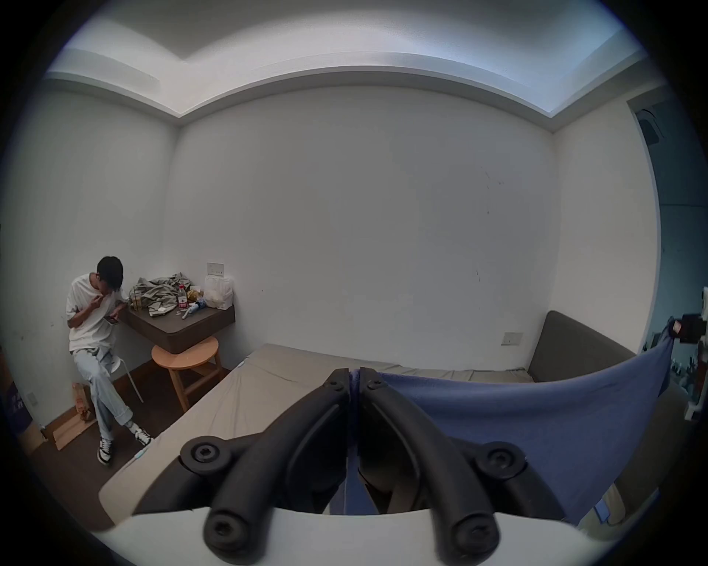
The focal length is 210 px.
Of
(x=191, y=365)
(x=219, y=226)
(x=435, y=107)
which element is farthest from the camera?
(x=219, y=226)

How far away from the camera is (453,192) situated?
1.059 m

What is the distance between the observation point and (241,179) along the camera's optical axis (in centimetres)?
122.2

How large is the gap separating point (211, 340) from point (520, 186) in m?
2.201

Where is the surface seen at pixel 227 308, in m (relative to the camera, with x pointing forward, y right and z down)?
(1.312, -0.899, 0.175)

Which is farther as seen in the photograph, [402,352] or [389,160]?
[402,352]

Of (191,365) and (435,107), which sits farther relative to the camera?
(435,107)

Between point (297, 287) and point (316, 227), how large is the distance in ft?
1.279

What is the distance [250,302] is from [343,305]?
0.676m

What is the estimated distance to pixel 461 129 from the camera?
3.170 feet

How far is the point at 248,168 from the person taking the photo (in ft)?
3.945

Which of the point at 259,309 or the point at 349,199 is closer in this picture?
the point at 349,199

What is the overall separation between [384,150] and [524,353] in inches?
66.64

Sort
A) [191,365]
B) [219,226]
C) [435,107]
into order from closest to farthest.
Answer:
[191,365] < [435,107] < [219,226]

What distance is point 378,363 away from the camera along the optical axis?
4.194 ft

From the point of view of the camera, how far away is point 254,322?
54.77 inches

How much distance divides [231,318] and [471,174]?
187.2 cm

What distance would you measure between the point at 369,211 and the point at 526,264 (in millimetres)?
1064

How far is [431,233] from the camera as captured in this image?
1.122 metres

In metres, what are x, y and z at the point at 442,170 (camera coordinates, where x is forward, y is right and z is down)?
(1.044, 0.515, -0.660)

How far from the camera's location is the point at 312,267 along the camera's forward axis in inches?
49.39

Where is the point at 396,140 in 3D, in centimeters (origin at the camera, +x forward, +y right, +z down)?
(104.8, 25.1, -85.6)

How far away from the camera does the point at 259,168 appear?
3.910 feet
